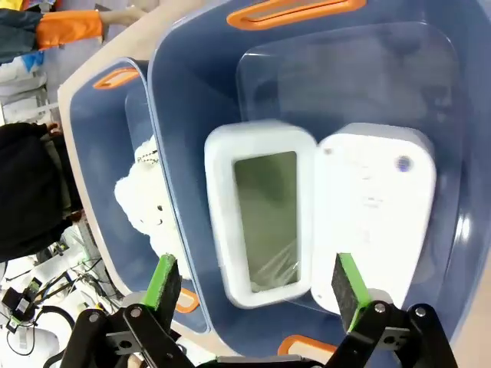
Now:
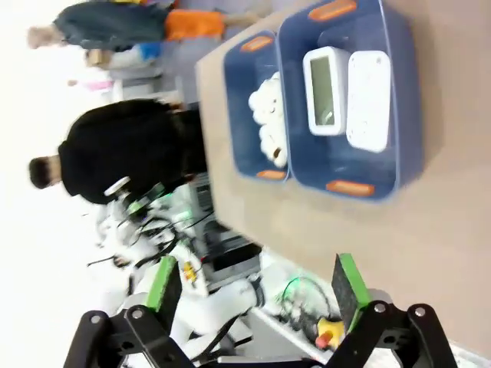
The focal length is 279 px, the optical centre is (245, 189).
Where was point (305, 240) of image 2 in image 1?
hidden
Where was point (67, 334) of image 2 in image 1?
out of view
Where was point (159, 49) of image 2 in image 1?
[42, 56]
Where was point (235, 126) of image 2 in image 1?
[105, 215]
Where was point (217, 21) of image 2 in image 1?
[96, 21]
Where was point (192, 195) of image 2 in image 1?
[84, 235]
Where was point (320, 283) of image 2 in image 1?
hidden
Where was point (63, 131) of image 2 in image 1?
out of view
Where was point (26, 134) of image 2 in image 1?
out of view
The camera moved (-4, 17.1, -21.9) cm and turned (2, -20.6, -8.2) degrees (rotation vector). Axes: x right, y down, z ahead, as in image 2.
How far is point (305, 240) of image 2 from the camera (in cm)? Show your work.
Same point in image 1: hidden, so can't triangulate
Estimated depth ≈ 61.2 cm
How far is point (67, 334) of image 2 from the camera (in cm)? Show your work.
Same point in image 1: out of view, so can't triangulate
Estimated depth ≈ 339.0 cm
